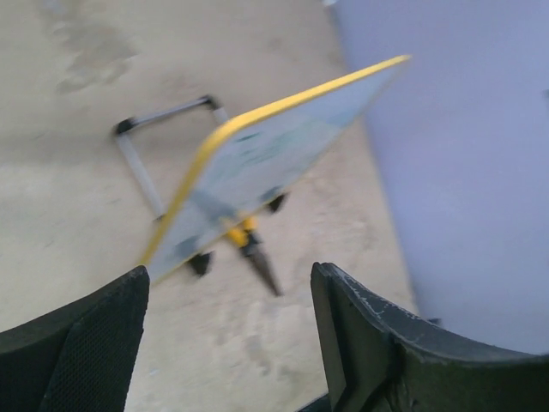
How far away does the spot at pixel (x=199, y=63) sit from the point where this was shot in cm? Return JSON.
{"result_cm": 47.8}
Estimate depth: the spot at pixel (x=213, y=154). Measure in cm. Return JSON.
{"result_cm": 17.2}
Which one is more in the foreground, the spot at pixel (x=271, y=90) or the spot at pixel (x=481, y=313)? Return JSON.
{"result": "spot at pixel (x=271, y=90)"}
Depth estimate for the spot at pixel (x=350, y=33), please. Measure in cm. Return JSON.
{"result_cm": 84.9}
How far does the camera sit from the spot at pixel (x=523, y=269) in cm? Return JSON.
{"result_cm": 62.5}
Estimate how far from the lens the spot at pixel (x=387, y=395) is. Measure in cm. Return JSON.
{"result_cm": 7.1}
